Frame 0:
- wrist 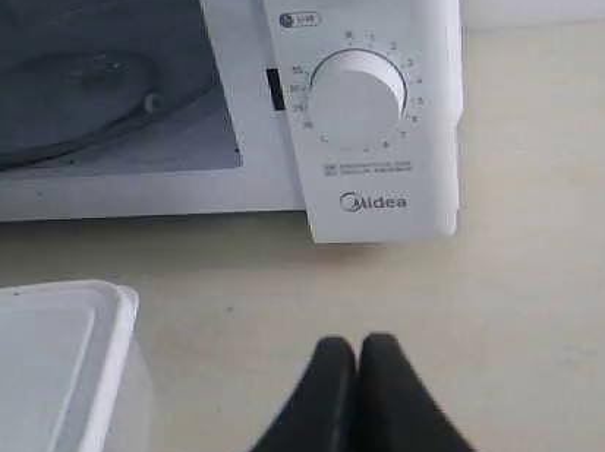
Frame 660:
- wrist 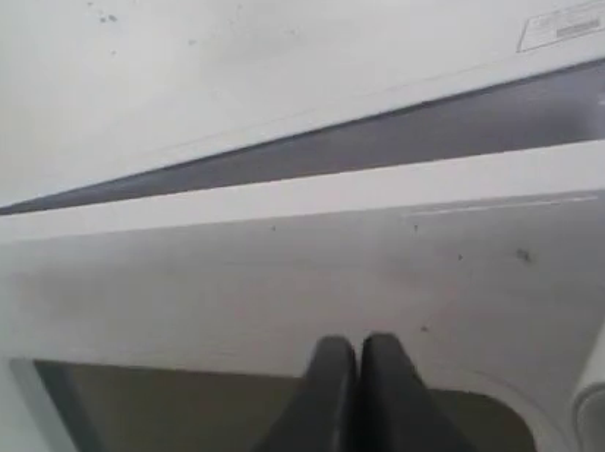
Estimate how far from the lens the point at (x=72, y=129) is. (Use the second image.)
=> about 643mm
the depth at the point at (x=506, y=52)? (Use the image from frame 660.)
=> about 267mm
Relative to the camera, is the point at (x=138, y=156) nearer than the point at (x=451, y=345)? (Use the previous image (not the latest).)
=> no
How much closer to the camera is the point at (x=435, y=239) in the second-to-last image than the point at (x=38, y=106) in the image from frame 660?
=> 252mm
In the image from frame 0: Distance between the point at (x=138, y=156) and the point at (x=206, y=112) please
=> about 56mm
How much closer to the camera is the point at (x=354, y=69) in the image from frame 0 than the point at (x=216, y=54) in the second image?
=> 252mm
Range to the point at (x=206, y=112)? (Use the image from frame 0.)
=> about 488mm
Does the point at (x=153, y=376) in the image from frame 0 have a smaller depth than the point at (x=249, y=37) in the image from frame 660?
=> yes
